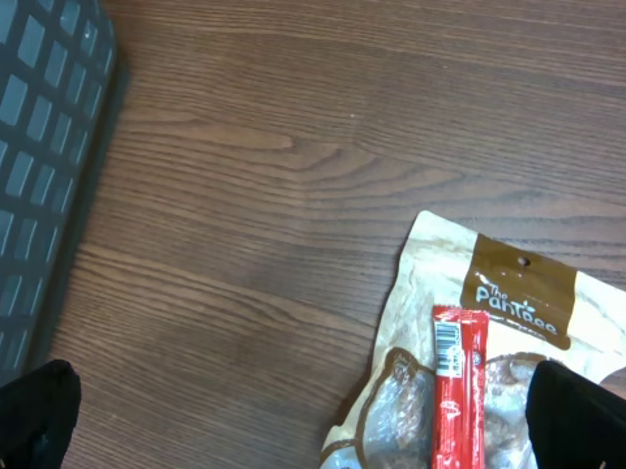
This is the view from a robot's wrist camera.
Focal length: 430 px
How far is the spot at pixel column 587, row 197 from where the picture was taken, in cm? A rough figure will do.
Roughly 31cm from the viewpoint.
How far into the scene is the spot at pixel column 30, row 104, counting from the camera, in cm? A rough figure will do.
The camera is 24cm from the spot at pixel column 30, row 104.
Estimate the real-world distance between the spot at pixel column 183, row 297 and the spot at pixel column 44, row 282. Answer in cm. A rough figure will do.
My estimate is 10cm.
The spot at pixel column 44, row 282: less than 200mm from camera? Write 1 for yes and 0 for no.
0
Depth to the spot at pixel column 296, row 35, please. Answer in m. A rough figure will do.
Roughly 0.35m.
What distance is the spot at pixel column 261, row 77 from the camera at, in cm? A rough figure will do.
I'd say 35cm.
